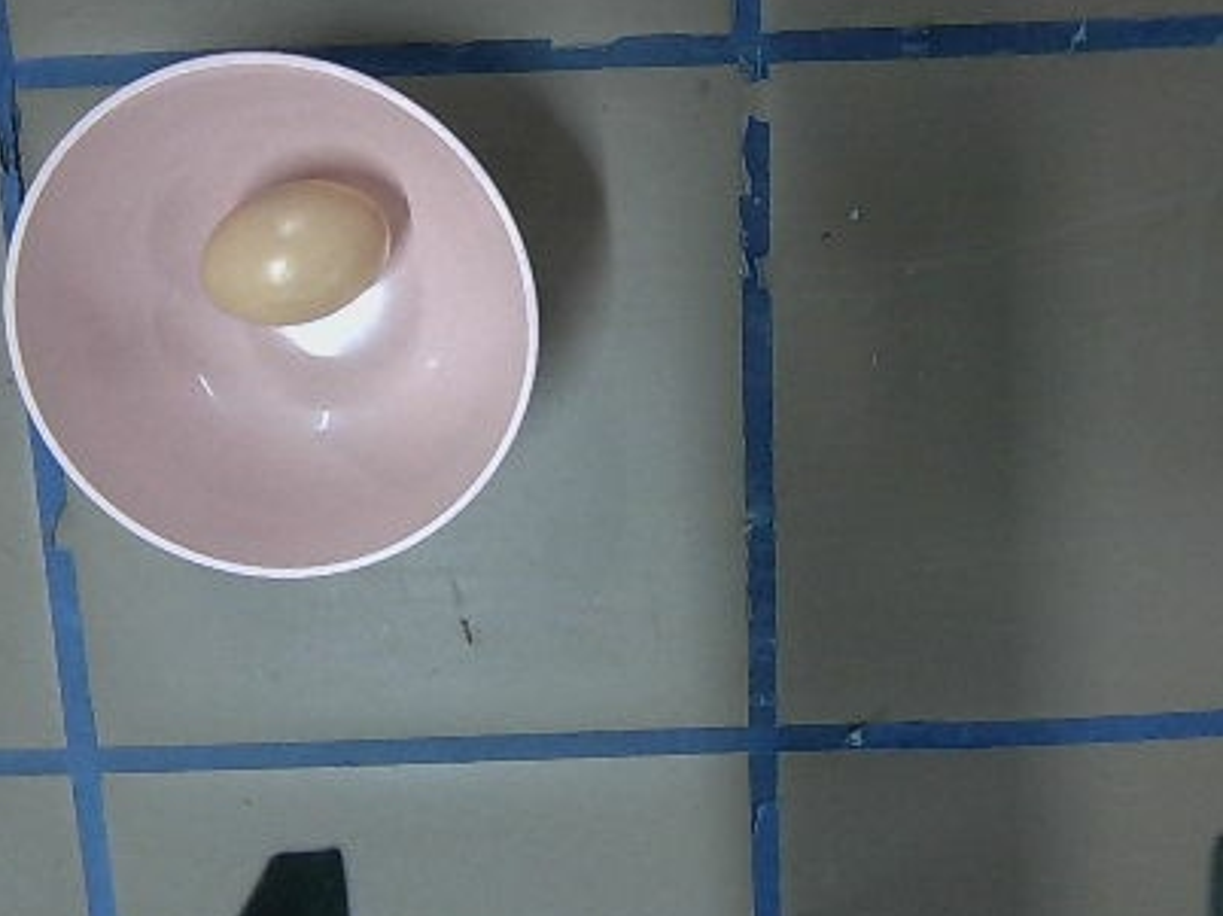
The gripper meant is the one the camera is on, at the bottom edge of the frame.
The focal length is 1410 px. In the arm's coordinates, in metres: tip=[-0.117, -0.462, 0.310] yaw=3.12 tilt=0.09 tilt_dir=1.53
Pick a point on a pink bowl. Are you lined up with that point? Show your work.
Pink bowl: pixel (263, 448)
Spot straight below the gripper: (698, 361)
Error right in the image ≈ -0.141 m
Error up in the image ≈ -0.024 m
Image right, in the arm's axes = (cos(yaw), sin(yaw)) = (cos(3.12), sin(3.12)) = (-1.000, 0.022)
Image up, in the arm's axes = (-sin(yaw), cos(yaw)) = (-0.022, -1.000)
Move = error right × image right + error up × image up = -0.141 × (-1.000, 0.022) + (-0.024) × (-0.022, -1.000) = (0.142, 0.021) m
Target = tip + move = (-0.117, -0.462) + (0.142, 0.021) = (0.025, -0.441) m
Length of the move = √(0.142² + 0.021²) = 0.144 m
Lined up (within 0.02 m)? 0.144 ≥ 0.02, so no
